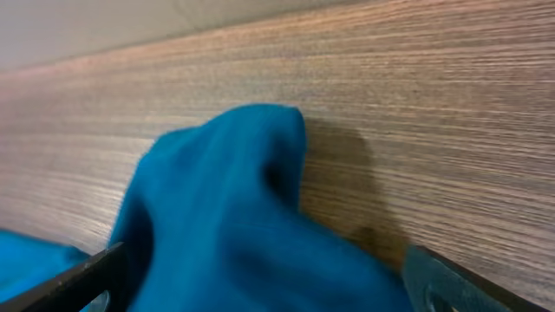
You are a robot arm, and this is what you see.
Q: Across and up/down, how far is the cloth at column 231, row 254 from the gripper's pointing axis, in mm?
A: 21 left, 28 down
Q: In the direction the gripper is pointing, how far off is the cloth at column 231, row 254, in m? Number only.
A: 0.031
